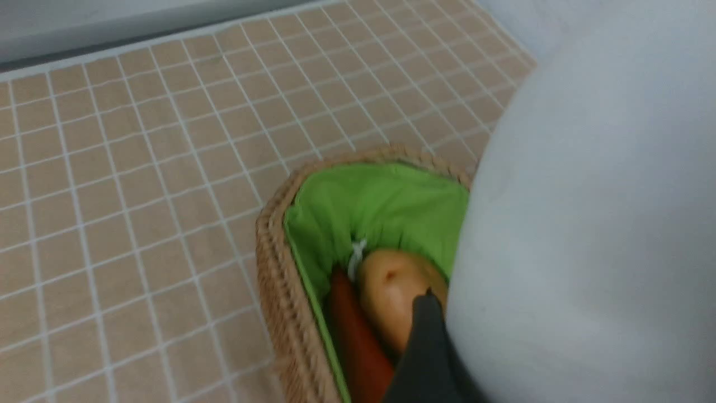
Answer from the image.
(1) Depth reading at the point at x=453, y=199? In cm, please.
Solution: 39.0
(2) Determine whether the carrot located at x=358, y=347 is positioned farther from the camera than the point at x=380, y=137. Answer yes or no. Answer can't see it if you can't see it.
Solution: No
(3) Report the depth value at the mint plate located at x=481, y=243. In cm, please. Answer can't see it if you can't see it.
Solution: can't see it
